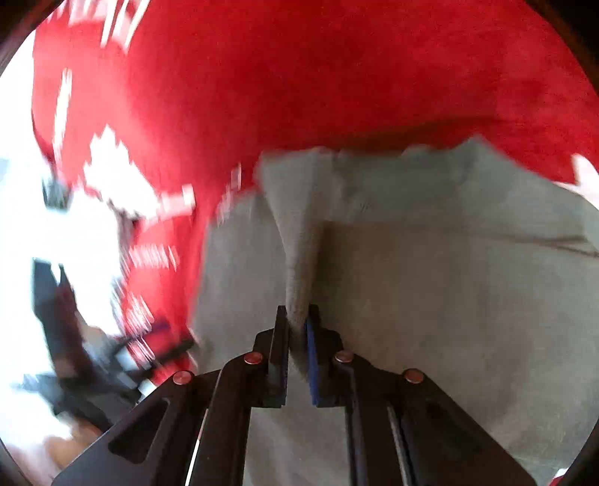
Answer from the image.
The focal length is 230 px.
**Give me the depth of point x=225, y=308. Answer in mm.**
Approx. 234 mm.

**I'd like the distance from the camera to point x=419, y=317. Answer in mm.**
Approx. 136 mm.

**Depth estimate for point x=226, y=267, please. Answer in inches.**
Approx. 9.9 in.

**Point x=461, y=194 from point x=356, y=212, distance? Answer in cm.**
Approx. 8.6 cm.

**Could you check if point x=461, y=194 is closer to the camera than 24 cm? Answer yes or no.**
Yes.

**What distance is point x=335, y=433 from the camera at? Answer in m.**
Approx. 0.122 m.

